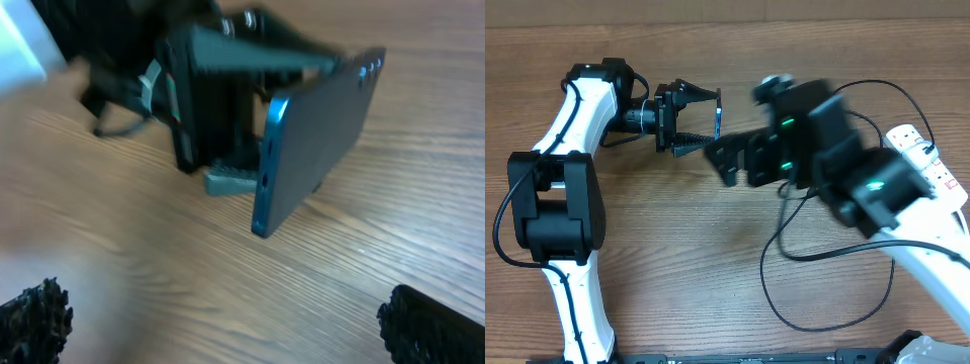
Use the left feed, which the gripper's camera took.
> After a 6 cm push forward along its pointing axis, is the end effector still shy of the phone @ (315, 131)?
Yes
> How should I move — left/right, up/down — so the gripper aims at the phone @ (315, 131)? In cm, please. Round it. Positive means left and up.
[-4, 3]
